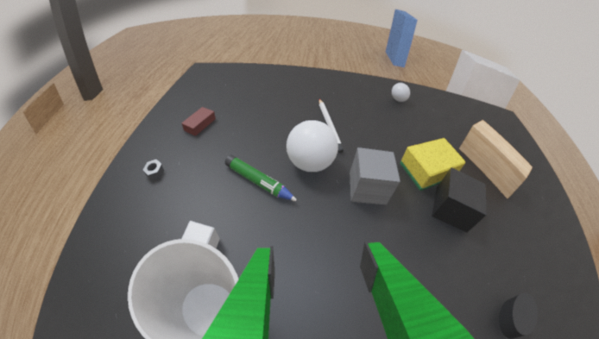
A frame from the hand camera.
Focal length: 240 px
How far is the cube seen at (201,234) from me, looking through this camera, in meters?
About 0.225 meters.
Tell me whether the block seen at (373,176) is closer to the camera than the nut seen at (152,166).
Yes.
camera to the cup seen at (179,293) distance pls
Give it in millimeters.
About 191 millimeters.
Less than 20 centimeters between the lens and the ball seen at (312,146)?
No.
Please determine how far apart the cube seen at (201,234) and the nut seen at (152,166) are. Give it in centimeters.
About 15.6 centimeters.
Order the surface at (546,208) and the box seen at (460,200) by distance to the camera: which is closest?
The box seen at (460,200).
